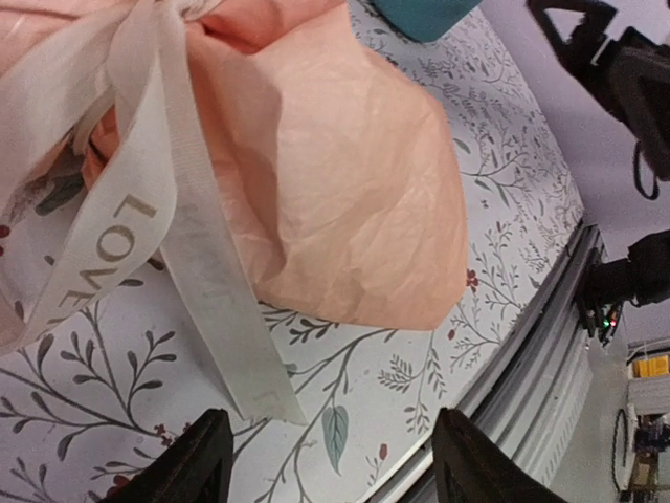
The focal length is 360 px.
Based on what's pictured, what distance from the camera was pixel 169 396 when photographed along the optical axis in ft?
0.374

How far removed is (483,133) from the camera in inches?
13.02

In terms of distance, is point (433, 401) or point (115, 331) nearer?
point (115, 331)

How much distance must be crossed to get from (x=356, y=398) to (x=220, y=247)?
10.7 cm

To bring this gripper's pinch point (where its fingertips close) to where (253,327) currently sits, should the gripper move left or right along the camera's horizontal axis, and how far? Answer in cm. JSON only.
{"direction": "left", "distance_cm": 2.6}

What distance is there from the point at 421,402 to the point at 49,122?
0.204 metres

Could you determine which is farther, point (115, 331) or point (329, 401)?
point (329, 401)

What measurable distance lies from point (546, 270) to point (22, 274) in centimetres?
42.0

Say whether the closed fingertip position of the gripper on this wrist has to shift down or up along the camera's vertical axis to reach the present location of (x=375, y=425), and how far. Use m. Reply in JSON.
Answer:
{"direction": "down", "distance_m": 0.037}

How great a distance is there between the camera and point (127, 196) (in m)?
0.065

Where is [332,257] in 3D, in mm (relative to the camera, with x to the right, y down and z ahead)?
(0, 3, 111)

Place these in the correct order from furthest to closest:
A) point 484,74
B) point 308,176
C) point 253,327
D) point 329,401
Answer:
point 484,74, point 329,401, point 253,327, point 308,176

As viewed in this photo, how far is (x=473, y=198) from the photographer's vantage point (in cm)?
27.7

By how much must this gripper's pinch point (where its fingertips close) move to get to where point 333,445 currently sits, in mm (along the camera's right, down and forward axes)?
(0, 39, 52)

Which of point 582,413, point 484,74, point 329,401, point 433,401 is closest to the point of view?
point 329,401

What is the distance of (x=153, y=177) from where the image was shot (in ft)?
0.223

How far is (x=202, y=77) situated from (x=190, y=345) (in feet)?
0.310

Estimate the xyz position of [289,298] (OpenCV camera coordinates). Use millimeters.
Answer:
(-14, 16, 113)

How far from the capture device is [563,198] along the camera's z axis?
0.459 meters

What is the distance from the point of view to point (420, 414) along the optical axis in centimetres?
18.0

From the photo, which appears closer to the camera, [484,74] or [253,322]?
[253,322]

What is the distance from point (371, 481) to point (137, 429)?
113mm

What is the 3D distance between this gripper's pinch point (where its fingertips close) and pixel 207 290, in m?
0.054

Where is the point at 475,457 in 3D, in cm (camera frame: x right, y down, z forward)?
(3.2, 4.6, 6.5)

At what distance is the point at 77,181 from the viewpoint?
11.4 centimetres

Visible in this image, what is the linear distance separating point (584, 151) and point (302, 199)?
695 millimetres

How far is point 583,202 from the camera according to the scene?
0.583 meters
